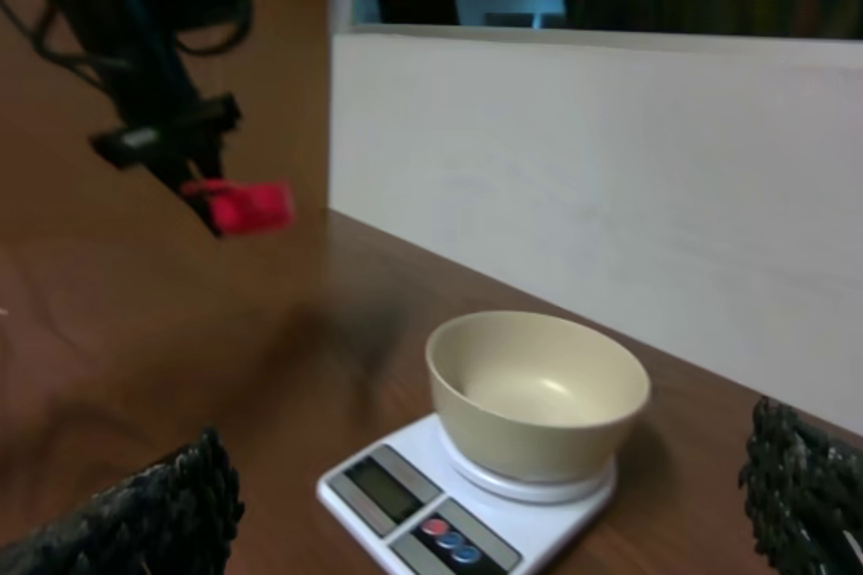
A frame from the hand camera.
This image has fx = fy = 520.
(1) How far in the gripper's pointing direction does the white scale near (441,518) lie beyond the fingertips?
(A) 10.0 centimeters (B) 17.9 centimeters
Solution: B
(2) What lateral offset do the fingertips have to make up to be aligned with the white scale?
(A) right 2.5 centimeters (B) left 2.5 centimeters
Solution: B
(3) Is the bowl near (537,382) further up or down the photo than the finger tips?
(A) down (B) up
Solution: B
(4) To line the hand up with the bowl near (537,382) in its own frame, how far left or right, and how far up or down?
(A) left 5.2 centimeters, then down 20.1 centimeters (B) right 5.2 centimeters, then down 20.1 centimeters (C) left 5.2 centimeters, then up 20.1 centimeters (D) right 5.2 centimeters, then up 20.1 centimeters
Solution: B
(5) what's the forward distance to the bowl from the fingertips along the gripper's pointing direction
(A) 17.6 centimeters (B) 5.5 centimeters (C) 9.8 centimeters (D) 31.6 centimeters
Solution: D
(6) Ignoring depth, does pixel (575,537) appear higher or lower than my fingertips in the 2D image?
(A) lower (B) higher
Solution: A
